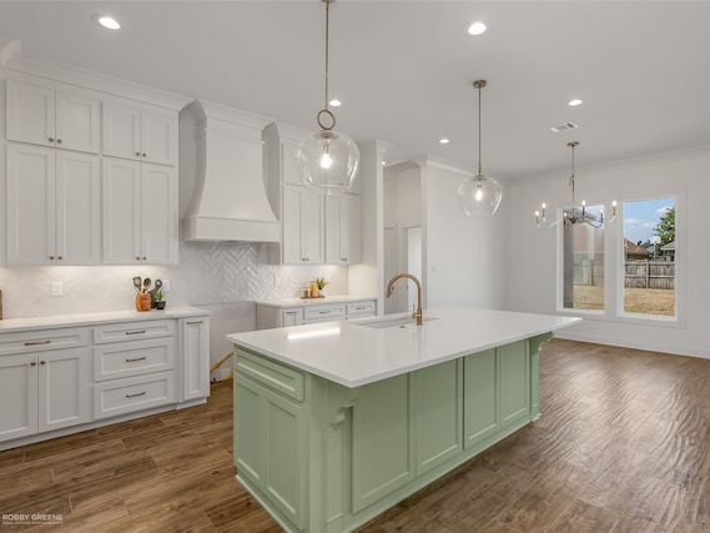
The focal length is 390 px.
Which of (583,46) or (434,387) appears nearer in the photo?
(434,387)

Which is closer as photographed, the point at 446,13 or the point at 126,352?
the point at 446,13

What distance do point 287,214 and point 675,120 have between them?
455cm

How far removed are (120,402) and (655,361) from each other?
6.34m

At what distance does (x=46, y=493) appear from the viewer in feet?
7.80

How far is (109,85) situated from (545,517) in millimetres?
4525

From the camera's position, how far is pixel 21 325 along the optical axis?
9.81ft

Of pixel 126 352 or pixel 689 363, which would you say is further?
pixel 689 363

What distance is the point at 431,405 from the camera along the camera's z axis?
2329mm

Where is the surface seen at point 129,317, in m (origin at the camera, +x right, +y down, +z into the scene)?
(-1.90, 0.43, 3.37)

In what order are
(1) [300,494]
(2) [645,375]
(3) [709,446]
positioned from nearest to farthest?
(1) [300,494], (3) [709,446], (2) [645,375]

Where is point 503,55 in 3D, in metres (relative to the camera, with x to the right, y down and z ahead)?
(1.14, -1.62, 2.94)

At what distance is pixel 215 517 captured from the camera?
82.7 inches

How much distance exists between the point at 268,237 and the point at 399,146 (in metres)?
2.32

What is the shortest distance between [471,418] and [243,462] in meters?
1.48

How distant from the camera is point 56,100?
10.8ft

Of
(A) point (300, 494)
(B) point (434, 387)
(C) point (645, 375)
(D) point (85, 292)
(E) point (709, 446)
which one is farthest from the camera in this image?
(C) point (645, 375)

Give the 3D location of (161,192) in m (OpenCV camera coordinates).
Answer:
(-1.84, -0.70, 3.80)

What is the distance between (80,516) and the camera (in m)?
2.15

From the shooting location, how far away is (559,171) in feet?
22.1

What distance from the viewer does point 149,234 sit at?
3728mm

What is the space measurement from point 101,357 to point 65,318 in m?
0.45

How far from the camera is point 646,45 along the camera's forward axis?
2753 millimetres
